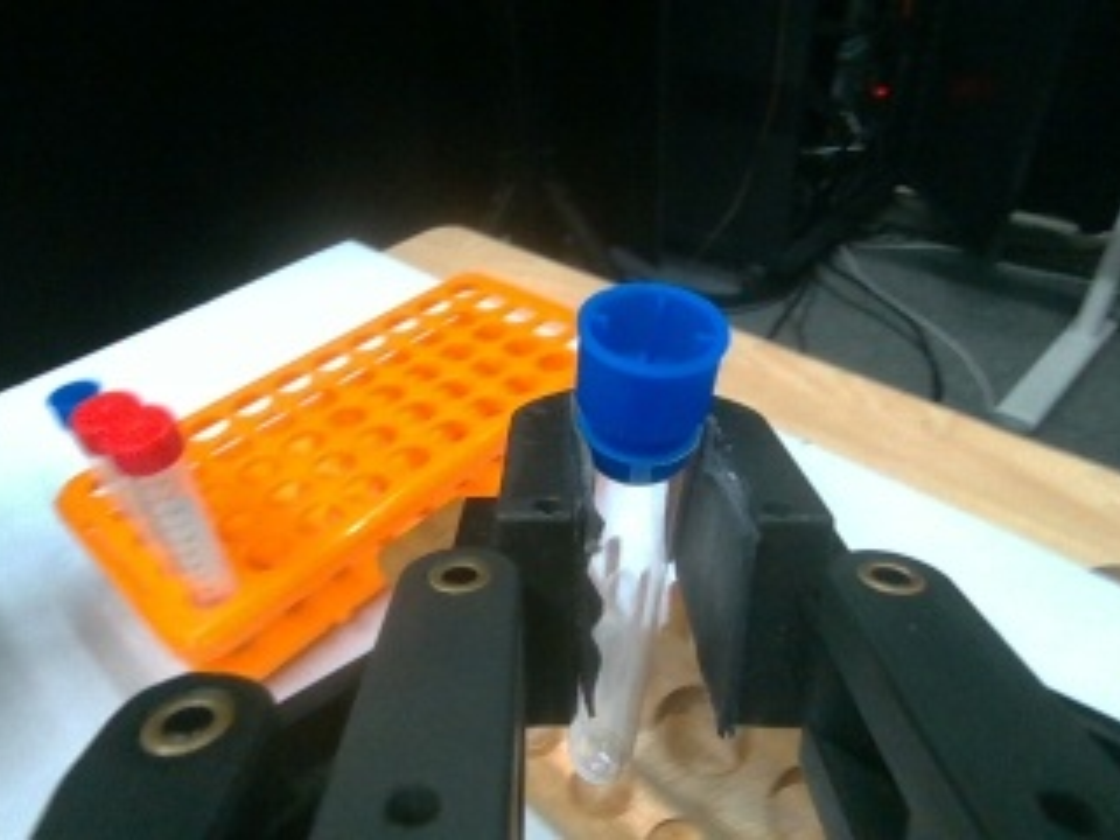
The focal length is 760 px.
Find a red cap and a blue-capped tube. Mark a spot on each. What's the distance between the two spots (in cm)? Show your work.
Red cap: at (145, 446), depth ≈ 21.4 cm
Blue-capped tube: at (652, 330), depth ≈ 7.2 cm
Difference across the image ≈ 12.6 cm
Depth difference = 21.4 − 7.2 = 14.2 cm
Total distance = √(difference across the image² + depth difference²) = √(12.6² + 14.2²) = 19.0 cm
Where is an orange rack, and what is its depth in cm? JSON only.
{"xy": [358, 439], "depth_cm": 33.3}
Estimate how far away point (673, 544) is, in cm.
8.9
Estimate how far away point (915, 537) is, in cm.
32.9
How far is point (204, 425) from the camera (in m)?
0.350
